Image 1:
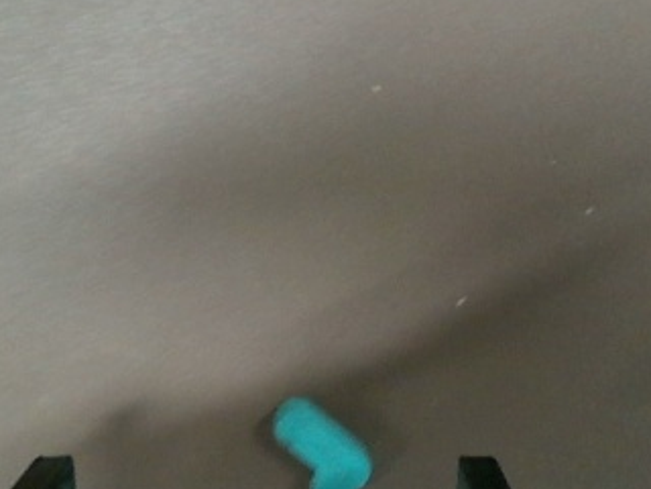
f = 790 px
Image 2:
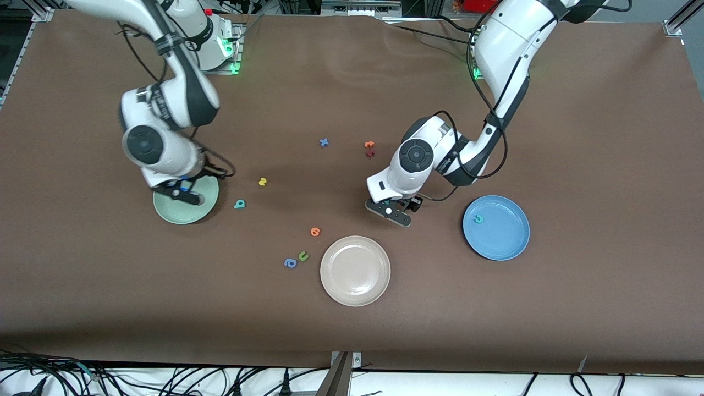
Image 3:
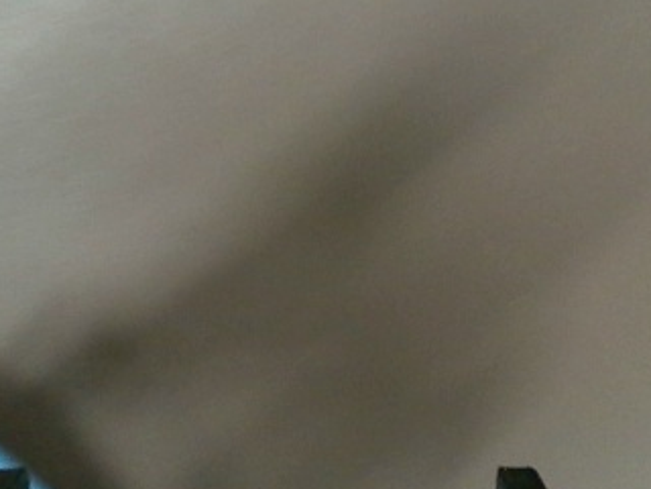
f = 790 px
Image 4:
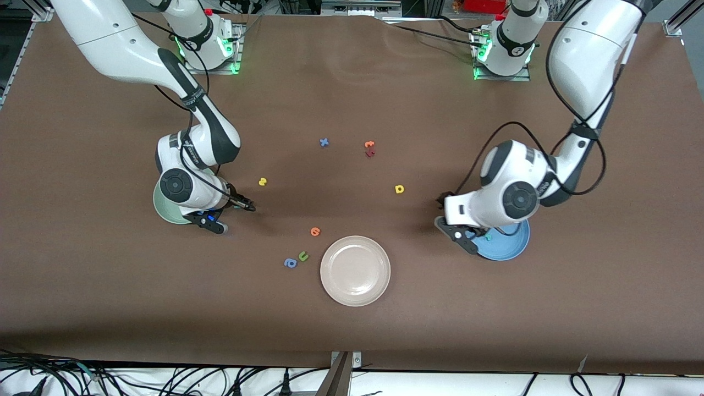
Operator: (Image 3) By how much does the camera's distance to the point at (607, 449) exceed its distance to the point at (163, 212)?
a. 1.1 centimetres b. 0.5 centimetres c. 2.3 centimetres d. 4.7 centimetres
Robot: d
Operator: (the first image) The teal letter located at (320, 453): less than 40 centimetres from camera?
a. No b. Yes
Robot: b
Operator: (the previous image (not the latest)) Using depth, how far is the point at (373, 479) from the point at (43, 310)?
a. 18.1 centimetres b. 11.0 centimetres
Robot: b
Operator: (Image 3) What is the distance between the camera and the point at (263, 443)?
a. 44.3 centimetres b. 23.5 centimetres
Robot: b
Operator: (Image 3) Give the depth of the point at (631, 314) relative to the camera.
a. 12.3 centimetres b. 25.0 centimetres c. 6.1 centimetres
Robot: b
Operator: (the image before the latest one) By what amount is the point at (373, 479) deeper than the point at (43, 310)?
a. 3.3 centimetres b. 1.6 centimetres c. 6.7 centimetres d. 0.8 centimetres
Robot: a
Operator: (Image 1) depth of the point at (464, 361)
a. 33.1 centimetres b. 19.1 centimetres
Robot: b
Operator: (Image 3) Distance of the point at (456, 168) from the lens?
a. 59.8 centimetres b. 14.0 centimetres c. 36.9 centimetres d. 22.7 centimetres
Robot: d
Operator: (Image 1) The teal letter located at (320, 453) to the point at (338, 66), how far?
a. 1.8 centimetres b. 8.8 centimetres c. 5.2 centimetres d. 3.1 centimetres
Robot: b
